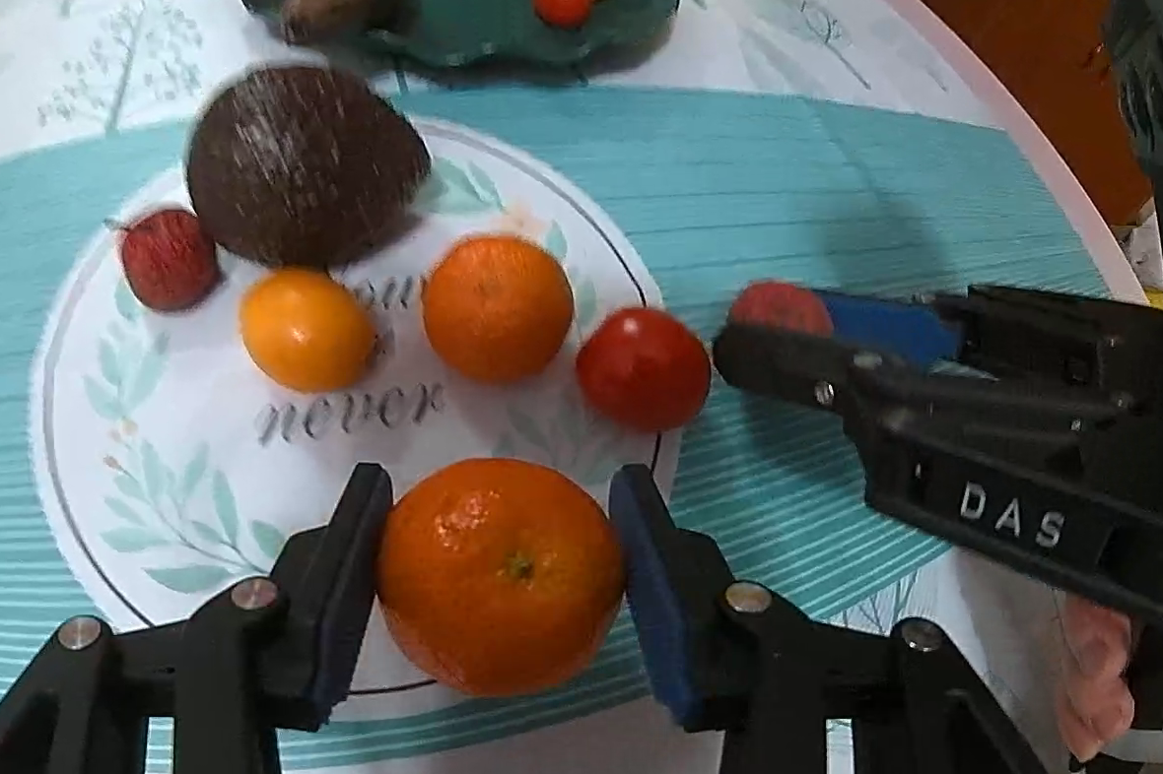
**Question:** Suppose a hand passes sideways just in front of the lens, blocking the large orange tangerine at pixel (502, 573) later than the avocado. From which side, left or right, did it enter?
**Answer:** left

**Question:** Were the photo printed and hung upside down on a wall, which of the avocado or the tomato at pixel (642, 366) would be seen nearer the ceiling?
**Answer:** the tomato

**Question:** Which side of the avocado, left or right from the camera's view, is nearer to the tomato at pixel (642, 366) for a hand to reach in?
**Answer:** right

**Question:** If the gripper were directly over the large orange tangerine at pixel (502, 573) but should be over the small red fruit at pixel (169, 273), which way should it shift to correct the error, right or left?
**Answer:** left

